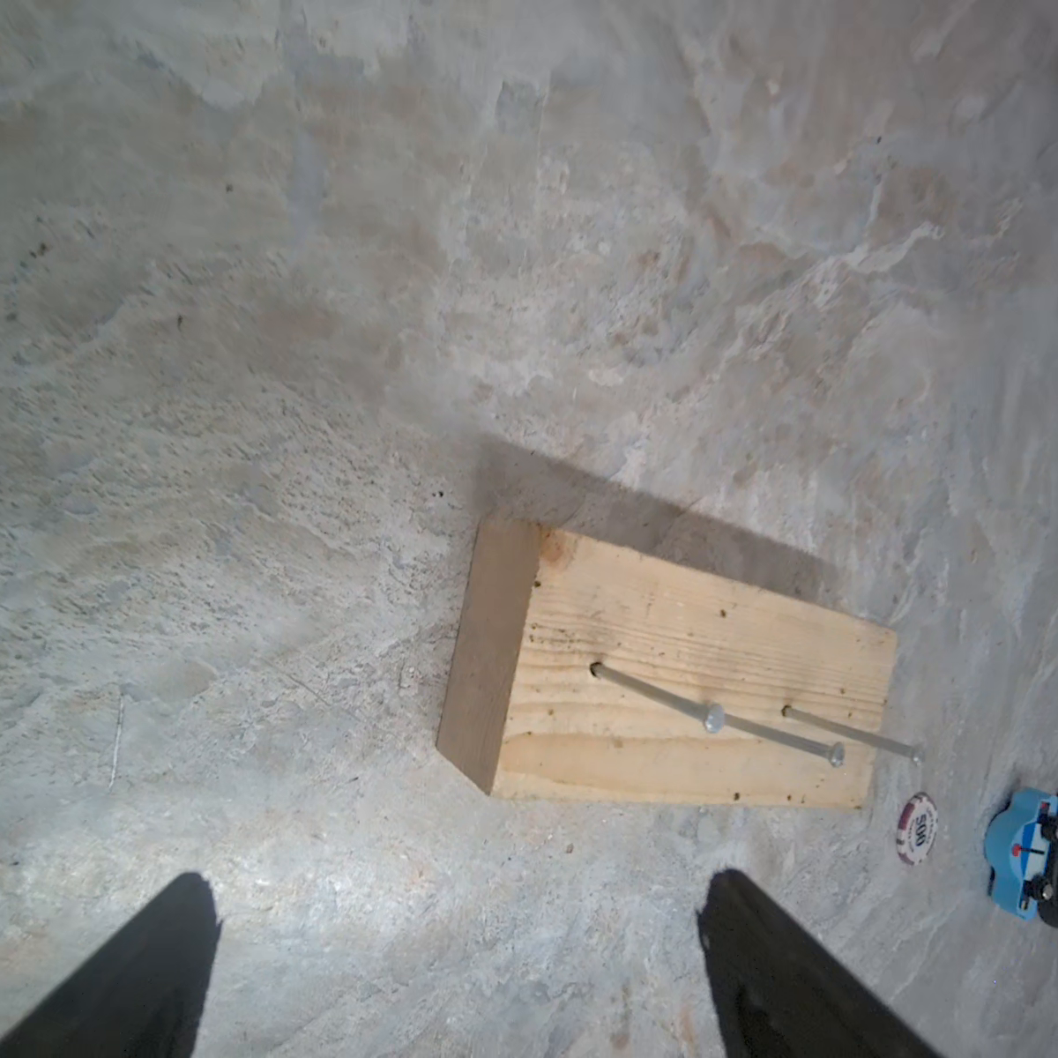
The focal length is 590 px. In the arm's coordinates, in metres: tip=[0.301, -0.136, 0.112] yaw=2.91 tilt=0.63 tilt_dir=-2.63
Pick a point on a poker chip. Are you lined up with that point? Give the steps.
Poker chip: pixel (919, 821)
Spot straight below the gripper: (307, 710)
Gap right in the picture ≈ 0.357 m
Gap up in the picture ≈ -0.113 m
Picture right, in the arm's axes = (cos(yaw), sin(yaw)) = (cos(2.91), sin(2.91)) = (-0.973, 0.230)
Picture up, in the arm's axes = (-sin(yaw), cos(yaw)) = (-0.230, -0.973)
Move = gap right × picture right + gap up × picture up = 0.357 × (-0.973, 0.230) + (-0.113) × (-0.230, -0.973) = (-0.321, 0.192) m
Target = tip + move = (0.301, -0.136) + (-0.321, 0.192) = (-0.020, 0.056) m
Distance to move = √((-0.321)² + 0.192²) = 0.374 m
Lined up (within 0.02 m)? 0.374 ≥ 0.02, so no
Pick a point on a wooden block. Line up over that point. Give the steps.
Wooden block: pixel (571, 600)
Spot straight below the gripper: (307, 710)
Gap right in the picture ≈ 0.071 m
Gap up in the picture ≈ 0.032 m
Picture right, in the arm's axes = (cos(yaw), sin(yaw)) = (cos(2.91), sin(2.91)) = (-0.973, 0.230)
Picture up, in the arm's axes = (-sin(yaw), cos(yaw)) = (-0.230, -0.973)
Move = gap right × picture right + gap up × picture up = 0.071 × (-0.973, 0.230) + 0.032 × (-0.230, -0.973) = (-0.076, -0.015) m
Target = tip + move = (0.301, -0.136) + (-0.076, -0.015) = (0.225, -0.151) m
Distance to move = √((-0.076)² + (-0.015)²) = 0.077 m
Lined up to begin with (within 0.02 m)? 0.077 ≥ 0.02, so no
